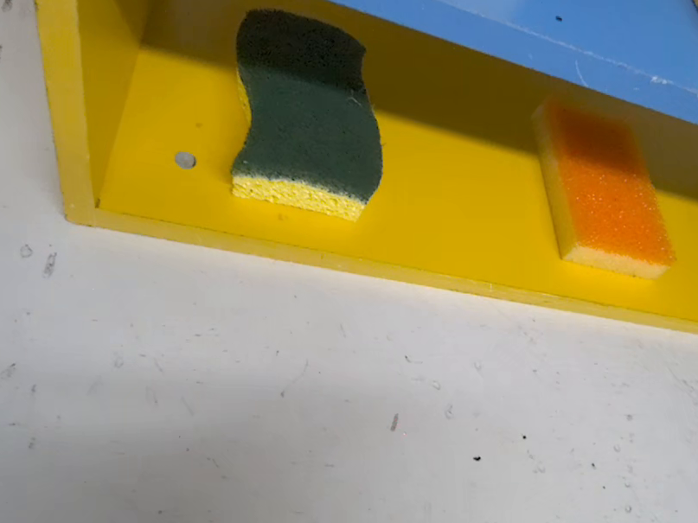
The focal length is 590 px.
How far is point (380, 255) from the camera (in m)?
0.296
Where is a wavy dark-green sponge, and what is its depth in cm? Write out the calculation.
Position in the image: (307, 104)
Endpoints: (250, 112), (374, 115)
Size in the image = √((374 - 250)² + (115 - 112)²) = 124 px
Actual size ≈ 6.3 cm
Depth = focal length · actual size / size in the image = 590 · 6.3 / 124 = 30.0 cm
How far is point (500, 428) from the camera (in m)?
0.286
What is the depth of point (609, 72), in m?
0.208
